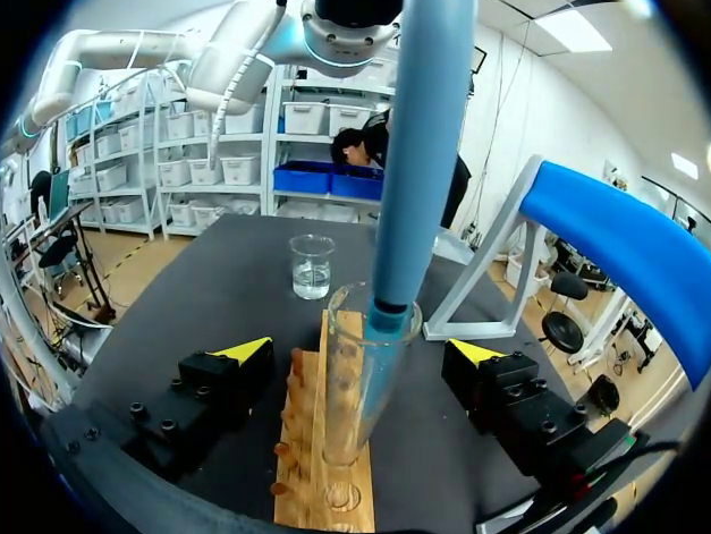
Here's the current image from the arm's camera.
depth of the spot at pixel <462, 145>
A. 197 centimeters
B. 119 centimeters
-> A
Which of these is closer to the viewer: the spot at pixel <555, 215> or the spot at pixel <282, 155>?
A. the spot at pixel <282, 155>
B. the spot at pixel <555, 215>
-> B
Work out how far the spot at pixel <285, 132> is from the camera's viewpoint.
A. 149 centimeters
B. 308 centimeters
C. 72 centimeters
-> A
which one is more distant the spot at pixel <493, 159> or the spot at pixel <167, 291>
A. the spot at pixel <167, 291>
B. the spot at pixel <493, 159>
-> B
